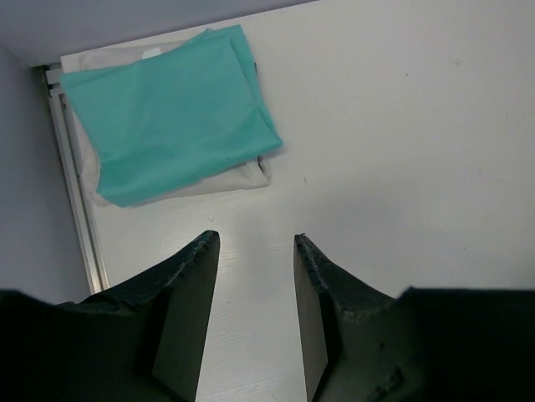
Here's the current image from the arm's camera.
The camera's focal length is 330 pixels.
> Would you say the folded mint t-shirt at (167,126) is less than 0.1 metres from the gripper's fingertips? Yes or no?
No.
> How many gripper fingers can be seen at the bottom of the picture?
Two.
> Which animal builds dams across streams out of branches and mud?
The beaver.
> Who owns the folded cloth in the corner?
Can't tell from the photo.
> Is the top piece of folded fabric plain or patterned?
It looks plain.
